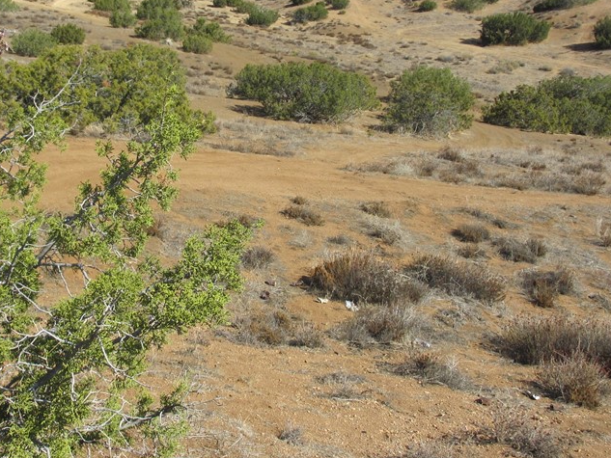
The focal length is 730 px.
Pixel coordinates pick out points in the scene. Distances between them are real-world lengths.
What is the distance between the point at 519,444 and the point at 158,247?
6058mm

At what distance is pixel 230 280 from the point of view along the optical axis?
371 centimetres

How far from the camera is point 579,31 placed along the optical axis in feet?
167

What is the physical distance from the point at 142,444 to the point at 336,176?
1100 centimetres

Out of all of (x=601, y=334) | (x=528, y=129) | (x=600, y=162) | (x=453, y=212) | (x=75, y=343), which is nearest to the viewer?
(x=75, y=343)

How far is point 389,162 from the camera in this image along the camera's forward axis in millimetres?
17669

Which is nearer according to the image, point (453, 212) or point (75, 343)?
point (75, 343)

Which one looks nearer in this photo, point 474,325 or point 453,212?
point 474,325

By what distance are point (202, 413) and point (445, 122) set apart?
20.3 metres

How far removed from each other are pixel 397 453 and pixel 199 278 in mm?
2866

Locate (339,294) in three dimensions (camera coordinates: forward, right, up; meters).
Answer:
(9.69, 0.43, -0.86)

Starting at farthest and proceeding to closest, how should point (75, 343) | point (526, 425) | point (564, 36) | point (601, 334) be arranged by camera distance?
point (564, 36), point (601, 334), point (526, 425), point (75, 343)

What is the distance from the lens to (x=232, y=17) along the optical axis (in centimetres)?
5265

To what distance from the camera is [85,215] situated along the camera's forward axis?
13.1 ft

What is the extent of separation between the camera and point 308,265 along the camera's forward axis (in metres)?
10.8

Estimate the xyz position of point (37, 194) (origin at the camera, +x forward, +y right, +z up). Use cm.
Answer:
(424, -160, 21)

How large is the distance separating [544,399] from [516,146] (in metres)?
18.6

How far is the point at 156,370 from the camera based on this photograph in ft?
22.0

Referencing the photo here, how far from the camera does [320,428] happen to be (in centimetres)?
599

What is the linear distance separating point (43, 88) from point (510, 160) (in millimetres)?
11891

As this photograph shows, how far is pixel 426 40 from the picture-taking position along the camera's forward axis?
51.0 m

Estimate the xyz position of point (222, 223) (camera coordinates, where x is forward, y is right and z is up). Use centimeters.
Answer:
(1178, -135, 9)

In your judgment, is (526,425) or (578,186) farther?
(578,186)
